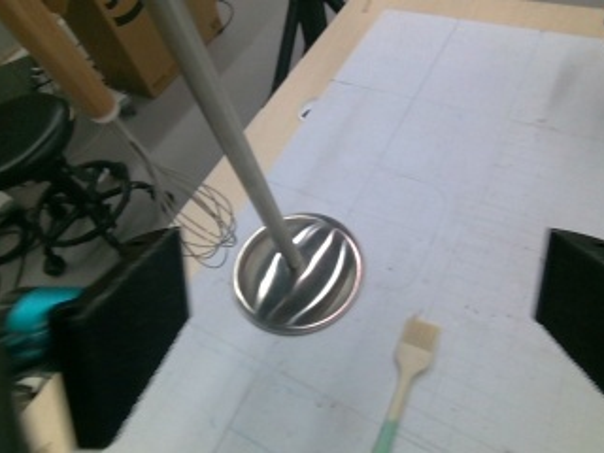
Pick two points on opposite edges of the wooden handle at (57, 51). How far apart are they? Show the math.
Physical size ≈ 1.7 cm
Endpoints: (42, 65), (71, 40)
Apparent size = √((71 - 42)² + (65 - 40)²) = 38 px
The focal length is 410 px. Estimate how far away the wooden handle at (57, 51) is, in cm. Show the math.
Depth = focal length × physical size / apparent size = 410 × 1.7 / 38 = 18.3 cm
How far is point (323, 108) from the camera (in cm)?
58.7
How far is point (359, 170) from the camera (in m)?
0.517
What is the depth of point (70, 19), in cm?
149.2
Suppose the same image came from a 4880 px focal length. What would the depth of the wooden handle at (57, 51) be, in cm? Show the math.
Depth = focal length × physical size / apparent size = 4880 × 1.7 / 38 = 218.3 cm
